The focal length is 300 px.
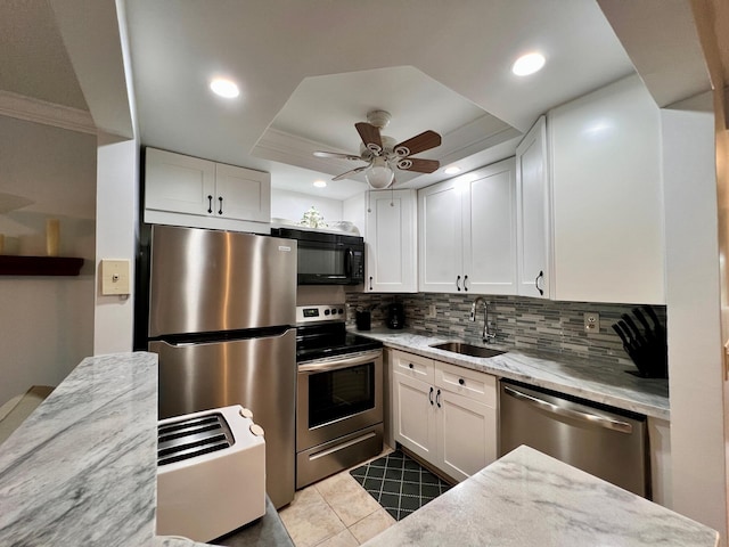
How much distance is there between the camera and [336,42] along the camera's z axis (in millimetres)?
1055

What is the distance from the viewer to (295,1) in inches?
35.3

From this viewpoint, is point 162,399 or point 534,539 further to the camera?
point 162,399

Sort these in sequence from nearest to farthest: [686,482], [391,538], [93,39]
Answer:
[391,538], [93,39], [686,482]

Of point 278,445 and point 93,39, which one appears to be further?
point 278,445

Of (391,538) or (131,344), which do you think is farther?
(131,344)

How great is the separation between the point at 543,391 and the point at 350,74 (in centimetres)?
176

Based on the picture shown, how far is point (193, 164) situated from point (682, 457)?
2768 millimetres

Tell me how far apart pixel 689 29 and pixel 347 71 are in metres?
1.02

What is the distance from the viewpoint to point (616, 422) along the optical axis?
1.21 meters

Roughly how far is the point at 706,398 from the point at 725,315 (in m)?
0.30

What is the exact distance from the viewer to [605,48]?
44.4 inches

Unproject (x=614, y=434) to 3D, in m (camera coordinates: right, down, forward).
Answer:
(1.01, 0.65, 1.23)

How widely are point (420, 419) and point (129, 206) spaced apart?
209 centimetres

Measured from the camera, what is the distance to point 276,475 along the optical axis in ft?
5.93

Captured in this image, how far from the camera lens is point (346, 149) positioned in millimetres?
2201

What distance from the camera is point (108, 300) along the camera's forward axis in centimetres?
132

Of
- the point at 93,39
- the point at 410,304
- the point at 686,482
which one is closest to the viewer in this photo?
the point at 93,39

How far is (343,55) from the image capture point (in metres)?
1.12

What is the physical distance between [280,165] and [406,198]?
43.6 inches

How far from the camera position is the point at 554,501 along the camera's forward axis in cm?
54

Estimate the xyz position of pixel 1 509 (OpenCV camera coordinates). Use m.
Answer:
(-0.38, 0.24, 0.32)

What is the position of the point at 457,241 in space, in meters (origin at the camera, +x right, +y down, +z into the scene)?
(0.72, -0.25, 2.37)
